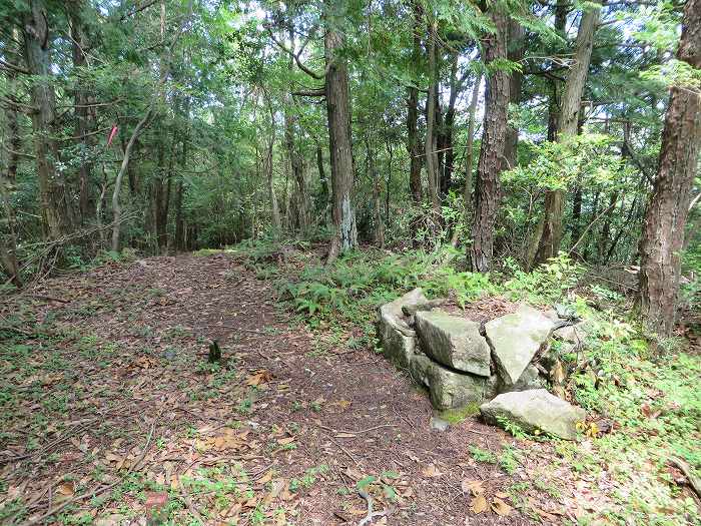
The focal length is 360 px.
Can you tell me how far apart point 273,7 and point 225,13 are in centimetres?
909

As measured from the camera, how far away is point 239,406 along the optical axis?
3691 millimetres

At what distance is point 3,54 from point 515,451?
11966 mm

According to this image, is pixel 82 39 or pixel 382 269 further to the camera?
pixel 82 39

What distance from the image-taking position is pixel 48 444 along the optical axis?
10.1 feet

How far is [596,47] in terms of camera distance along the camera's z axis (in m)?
7.92

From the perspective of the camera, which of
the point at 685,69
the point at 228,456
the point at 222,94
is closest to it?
the point at 228,456

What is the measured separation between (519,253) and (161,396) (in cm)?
626

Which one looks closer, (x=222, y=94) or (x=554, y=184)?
(x=554, y=184)

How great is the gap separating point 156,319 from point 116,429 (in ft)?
8.30

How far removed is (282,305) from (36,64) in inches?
277

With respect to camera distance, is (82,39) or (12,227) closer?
(12,227)

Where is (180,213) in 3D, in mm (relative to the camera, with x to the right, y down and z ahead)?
(-7583, -2192, 16172)

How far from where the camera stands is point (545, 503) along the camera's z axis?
2740 millimetres

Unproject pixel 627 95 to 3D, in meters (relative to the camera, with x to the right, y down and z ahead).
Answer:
(5.73, -3.46, 7.49)

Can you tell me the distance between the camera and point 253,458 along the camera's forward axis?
309 centimetres

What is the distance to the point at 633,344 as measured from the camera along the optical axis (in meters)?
4.21

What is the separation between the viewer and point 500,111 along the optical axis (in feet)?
17.7

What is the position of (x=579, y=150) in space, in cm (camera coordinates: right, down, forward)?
(334, -164, 529)

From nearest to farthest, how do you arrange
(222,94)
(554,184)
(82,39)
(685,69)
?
(685,69), (554,184), (82,39), (222,94)

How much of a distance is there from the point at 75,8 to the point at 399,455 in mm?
10116

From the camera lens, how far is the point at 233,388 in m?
4.01

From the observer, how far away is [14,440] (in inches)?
122
